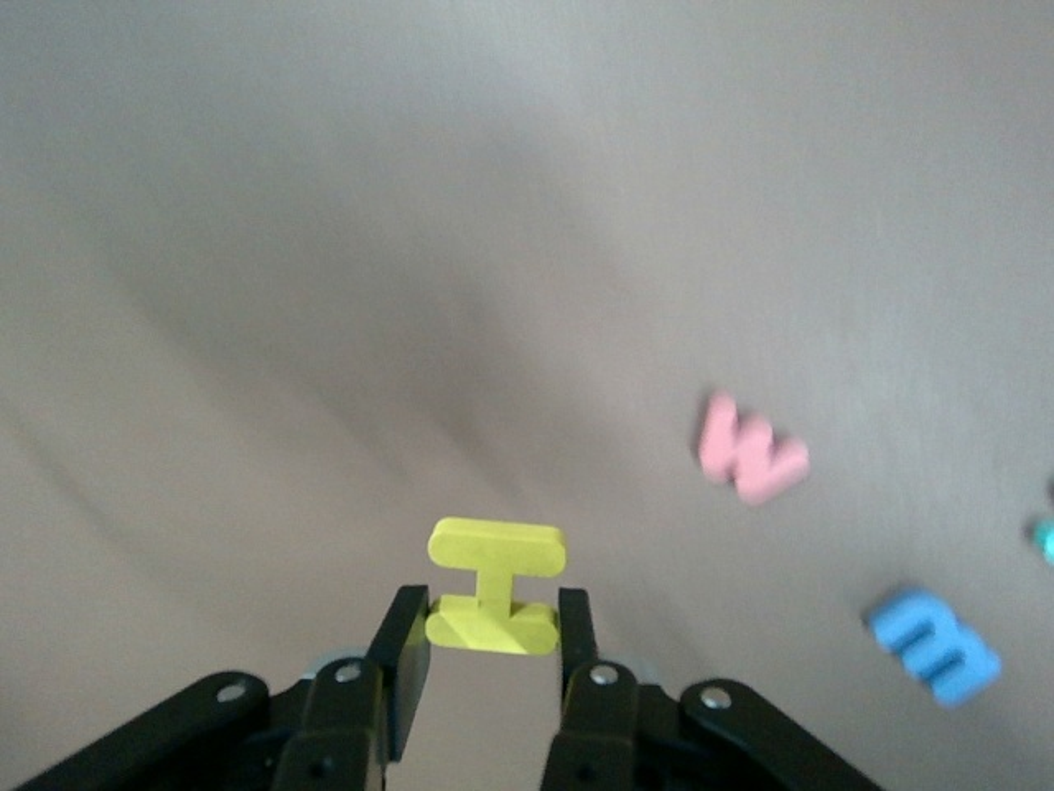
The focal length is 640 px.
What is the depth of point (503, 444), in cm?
23.6
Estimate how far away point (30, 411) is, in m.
0.275
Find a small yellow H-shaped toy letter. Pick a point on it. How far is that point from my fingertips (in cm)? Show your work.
Where the fingertips would meet: at (492, 643), depth ≈ 16.4 cm
Small yellow H-shaped toy letter: at (485, 622), depth ≈ 14.5 cm
Forward = object depth - fingertip depth = 14.5 - 16.4 = -1.9 cm
Right of the fingertips ≈ 0.0 cm
Down from the fingertips ≈ -1.2 cm
Total distance = √(forward² + right² + down²) = √((-1.9)² + 0.0² + (-1.2)²) = 2.2 cm
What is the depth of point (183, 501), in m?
0.269
